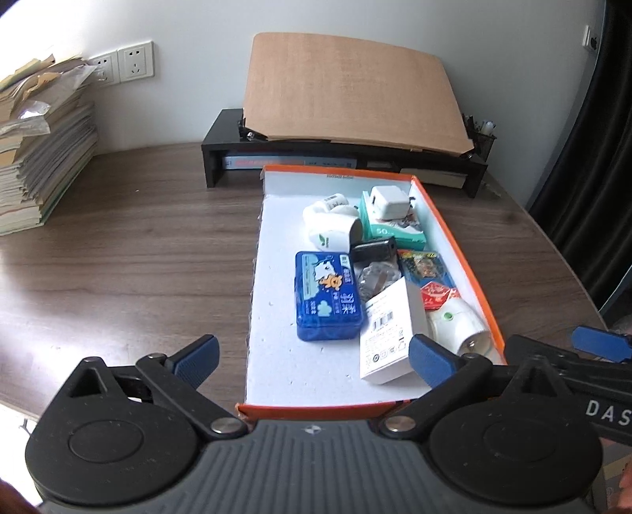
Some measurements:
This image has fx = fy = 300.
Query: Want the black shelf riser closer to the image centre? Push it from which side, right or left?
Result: Left.
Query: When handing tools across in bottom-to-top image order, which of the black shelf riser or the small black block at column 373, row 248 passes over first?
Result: The small black block.
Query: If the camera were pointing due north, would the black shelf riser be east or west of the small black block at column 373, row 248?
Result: West.
